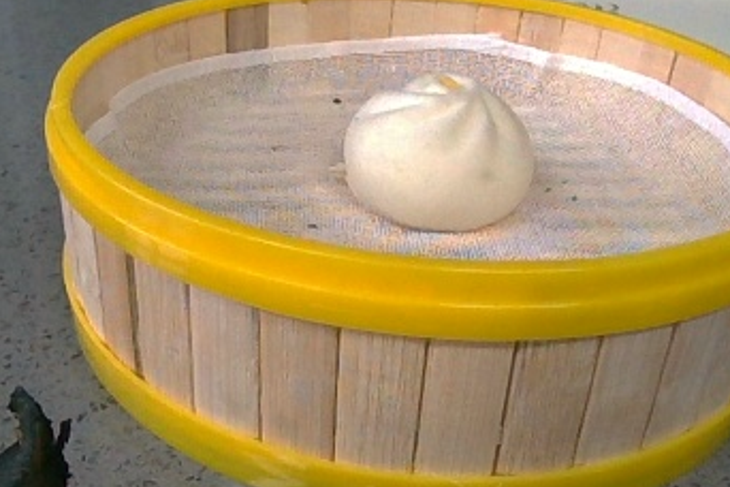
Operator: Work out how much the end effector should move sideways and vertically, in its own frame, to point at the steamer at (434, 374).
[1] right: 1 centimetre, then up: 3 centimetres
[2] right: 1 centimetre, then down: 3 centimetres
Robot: [2] right: 1 centimetre, then down: 3 centimetres
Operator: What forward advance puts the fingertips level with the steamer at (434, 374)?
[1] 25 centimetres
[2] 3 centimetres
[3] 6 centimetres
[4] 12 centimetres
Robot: [3] 6 centimetres
